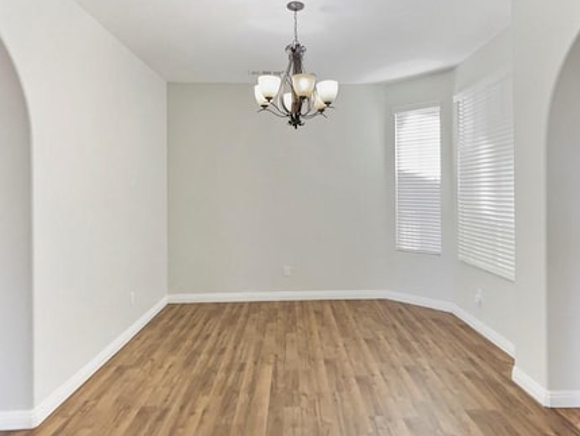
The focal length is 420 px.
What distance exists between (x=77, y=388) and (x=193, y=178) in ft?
10.1

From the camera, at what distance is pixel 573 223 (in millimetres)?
2633

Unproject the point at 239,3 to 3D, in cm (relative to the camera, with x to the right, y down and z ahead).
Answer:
(-37, -158, 314)

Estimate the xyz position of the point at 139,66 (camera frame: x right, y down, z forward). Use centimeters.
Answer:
(-158, -159, 451)

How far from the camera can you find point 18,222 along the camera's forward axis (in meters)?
2.56

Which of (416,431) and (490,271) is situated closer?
(416,431)

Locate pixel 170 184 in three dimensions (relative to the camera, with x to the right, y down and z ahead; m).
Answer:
(-1.55, -0.44, 5.56)

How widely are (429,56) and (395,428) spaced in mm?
3553

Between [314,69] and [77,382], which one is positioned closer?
[77,382]

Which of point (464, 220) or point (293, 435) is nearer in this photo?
point (293, 435)

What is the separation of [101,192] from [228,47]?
1.82m

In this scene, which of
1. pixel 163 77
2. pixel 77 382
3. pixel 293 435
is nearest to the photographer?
pixel 293 435

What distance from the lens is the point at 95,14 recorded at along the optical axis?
3328 millimetres

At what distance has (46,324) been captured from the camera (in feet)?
8.84

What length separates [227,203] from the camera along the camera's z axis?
5591 millimetres

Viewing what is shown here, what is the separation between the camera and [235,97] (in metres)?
5.56

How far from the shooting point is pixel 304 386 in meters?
3.00

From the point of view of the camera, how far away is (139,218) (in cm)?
450

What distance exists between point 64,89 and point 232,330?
2.66 m

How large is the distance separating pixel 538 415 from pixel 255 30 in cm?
354

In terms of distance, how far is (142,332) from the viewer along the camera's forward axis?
435 cm

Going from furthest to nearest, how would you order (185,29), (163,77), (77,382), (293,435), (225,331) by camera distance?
(163,77)
(225,331)
(185,29)
(77,382)
(293,435)

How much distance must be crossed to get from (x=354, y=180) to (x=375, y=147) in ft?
1.68
